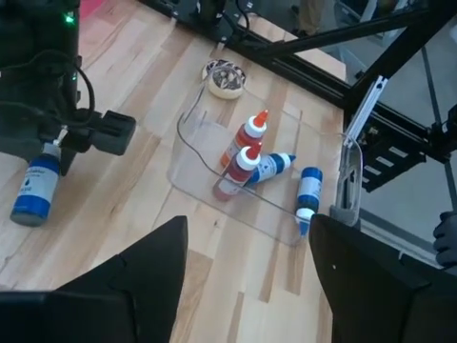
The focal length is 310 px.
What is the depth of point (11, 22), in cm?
21.9
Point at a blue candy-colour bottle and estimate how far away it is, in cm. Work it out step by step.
Location: (35, 194)
Endpoints: (24, 180), (54, 190)
Apparent span = sqrt((54 - 24)^2 + (190 - 180)^2) = 32 px
Actual span: about 3.3 cm
Distance = focal length * actual span / apparent span = 310 * 3.3 / 32 = 32.0 cm
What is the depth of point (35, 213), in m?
0.322
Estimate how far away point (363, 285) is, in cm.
7.4
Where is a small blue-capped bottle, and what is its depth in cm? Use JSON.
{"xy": [310, 186], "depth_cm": 48.5}
